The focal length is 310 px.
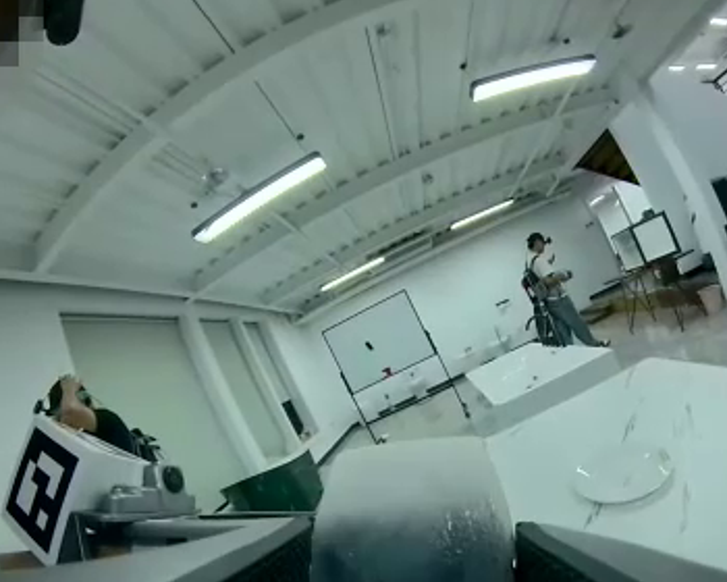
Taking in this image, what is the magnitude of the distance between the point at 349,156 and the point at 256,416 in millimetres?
3433

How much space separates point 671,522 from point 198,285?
4342 millimetres

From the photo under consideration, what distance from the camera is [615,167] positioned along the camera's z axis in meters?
4.487

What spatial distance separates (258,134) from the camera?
2.387 m

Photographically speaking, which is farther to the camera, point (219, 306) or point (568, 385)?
point (219, 306)

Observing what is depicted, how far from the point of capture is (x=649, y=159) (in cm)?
305.5

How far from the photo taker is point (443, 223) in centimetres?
514.2

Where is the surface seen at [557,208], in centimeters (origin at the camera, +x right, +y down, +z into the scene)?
(329.0, -159.0, 494.1)

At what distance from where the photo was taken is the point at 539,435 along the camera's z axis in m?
0.594

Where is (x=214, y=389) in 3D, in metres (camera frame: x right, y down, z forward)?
(-1.806, 1.095, 3.538)

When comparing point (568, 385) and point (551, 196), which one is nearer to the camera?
point (568, 385)

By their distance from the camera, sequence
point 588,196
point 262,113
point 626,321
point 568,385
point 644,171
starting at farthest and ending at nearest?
point 588,196 → point 626,321 → point 644,171 → point 262,113 → point 568,385

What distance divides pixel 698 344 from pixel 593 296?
117.92 inches

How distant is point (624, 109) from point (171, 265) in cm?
568.0

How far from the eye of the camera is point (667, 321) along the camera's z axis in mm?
2781

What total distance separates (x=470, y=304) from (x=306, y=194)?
302.8 centimetres

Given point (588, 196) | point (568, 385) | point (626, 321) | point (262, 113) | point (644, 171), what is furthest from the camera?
point (588, 196)

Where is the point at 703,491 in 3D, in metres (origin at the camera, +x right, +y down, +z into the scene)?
(0.414, 0.221, 0.193)

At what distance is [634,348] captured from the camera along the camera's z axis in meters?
2.650

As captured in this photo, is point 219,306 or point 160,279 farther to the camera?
point 219,306

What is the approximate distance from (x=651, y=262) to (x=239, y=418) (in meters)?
5.062

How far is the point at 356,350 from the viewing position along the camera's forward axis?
13.245 feet

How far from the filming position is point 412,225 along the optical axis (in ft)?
16.633
